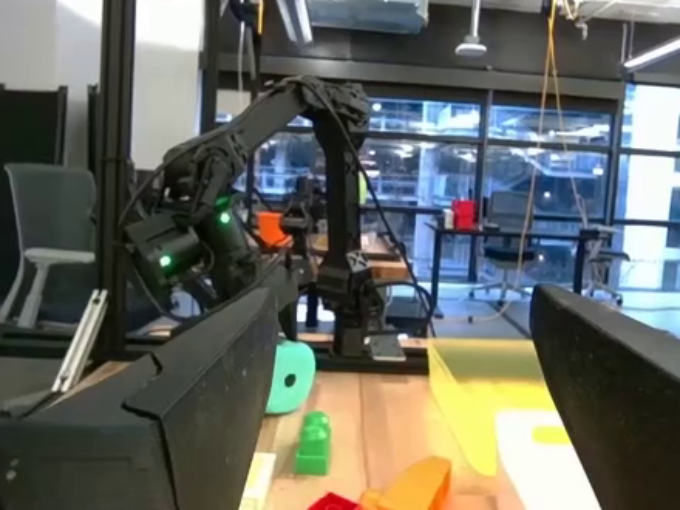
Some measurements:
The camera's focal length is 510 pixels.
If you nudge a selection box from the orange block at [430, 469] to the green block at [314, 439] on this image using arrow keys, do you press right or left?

left

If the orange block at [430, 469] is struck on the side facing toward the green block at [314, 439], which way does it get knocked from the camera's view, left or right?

right

